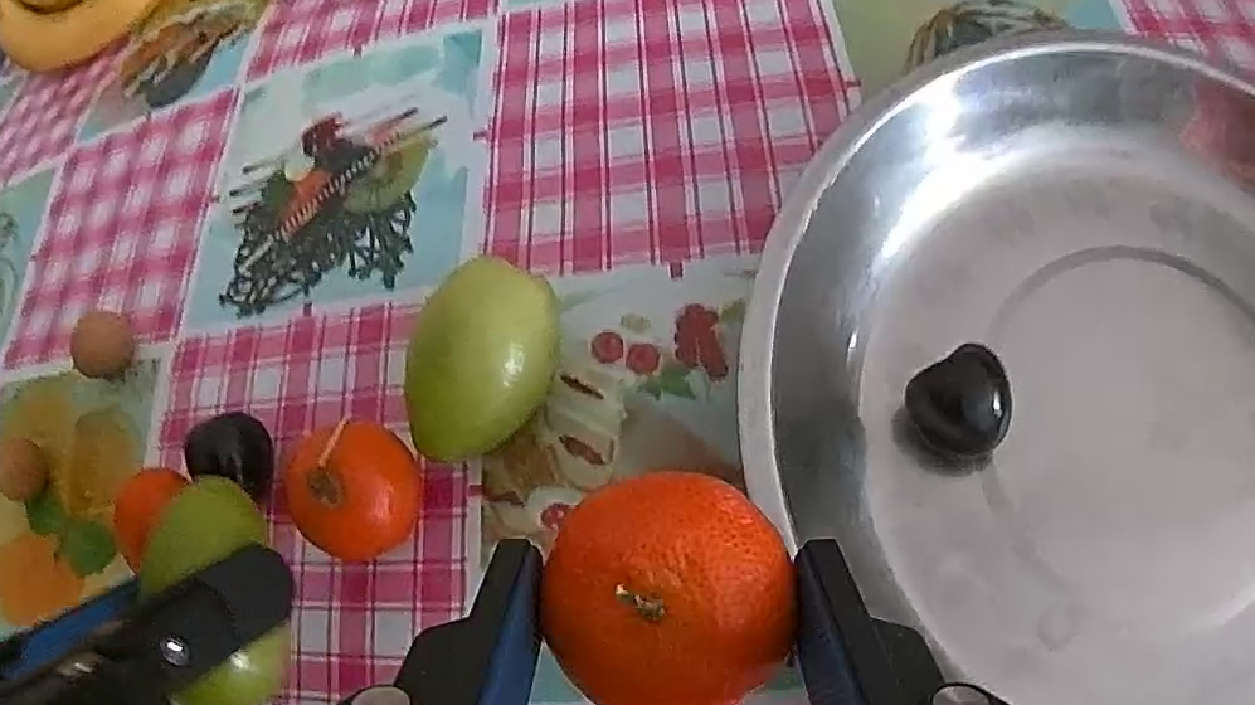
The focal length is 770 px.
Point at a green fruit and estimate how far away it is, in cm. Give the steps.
Position in the image: (485, 335)
Opposite edges: (482, 257), (482, 452)
Size in the image = 452 - 257 = 195 px
Physical size ~ 4.9 cm
Depth = focal length * physical size / size in the image = 770 * 4.9 / 195 = 19.3 cm
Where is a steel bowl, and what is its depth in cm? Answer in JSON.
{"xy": [1163, 251], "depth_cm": 20.0}
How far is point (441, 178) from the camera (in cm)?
25.2
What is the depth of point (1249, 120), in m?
0.19
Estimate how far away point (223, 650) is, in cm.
12.5
